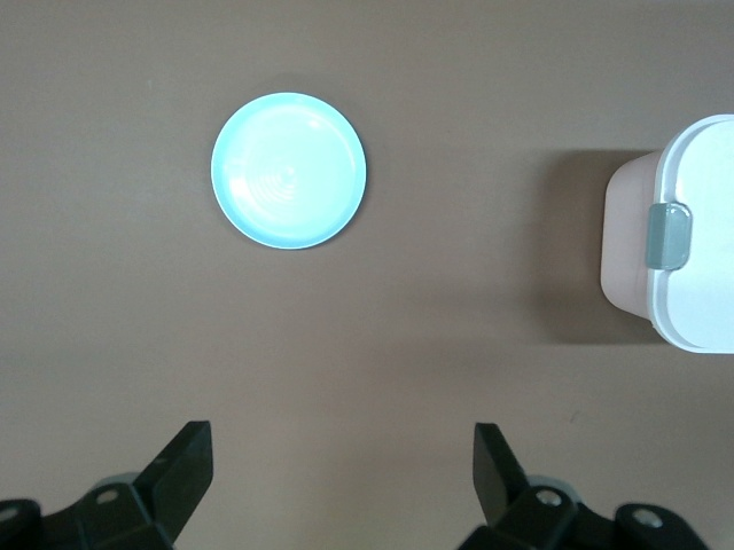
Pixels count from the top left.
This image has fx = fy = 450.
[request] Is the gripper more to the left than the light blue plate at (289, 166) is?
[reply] no
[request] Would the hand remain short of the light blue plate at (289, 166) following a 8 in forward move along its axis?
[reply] yes
